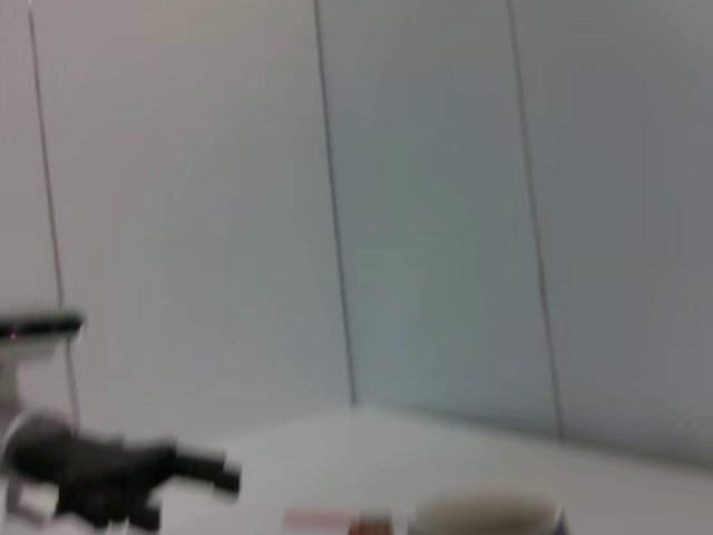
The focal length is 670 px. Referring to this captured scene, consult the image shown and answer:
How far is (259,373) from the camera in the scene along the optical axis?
3.232ft

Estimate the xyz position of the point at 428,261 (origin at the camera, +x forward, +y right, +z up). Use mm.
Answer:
(919, 88, 10)

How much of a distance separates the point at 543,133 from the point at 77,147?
1.850 feet

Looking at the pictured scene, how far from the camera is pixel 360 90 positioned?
0.995 m

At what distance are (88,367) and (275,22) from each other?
22.03 inches

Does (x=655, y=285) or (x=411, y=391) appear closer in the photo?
(x=655, y=285)

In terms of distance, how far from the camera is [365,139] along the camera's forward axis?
0.996 m

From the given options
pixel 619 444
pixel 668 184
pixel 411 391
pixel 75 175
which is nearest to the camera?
pixel 668 184

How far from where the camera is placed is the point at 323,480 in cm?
72.6

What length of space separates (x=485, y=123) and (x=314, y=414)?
0.507 meters

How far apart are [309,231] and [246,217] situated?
0.348 feet

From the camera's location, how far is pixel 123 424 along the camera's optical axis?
0.874 m

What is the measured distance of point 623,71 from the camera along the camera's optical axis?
0.679 m

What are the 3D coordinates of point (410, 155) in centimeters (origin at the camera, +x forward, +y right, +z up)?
(92.6, 6.4, 15.6)

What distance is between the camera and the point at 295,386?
40.20 inches

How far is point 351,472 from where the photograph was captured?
750mm

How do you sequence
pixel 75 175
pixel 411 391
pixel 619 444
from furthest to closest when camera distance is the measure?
pixel 411 391 → pixel 75 175 → pixel 619 444

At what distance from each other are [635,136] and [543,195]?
12.3cm

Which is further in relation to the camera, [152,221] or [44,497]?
[152,221]

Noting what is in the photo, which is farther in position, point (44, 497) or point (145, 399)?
point (145, 399)

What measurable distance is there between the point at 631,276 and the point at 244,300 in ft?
1.729

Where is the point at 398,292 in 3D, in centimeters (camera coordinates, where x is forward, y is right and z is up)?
(97.4, 5.0, -3.4)

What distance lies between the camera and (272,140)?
1.004m
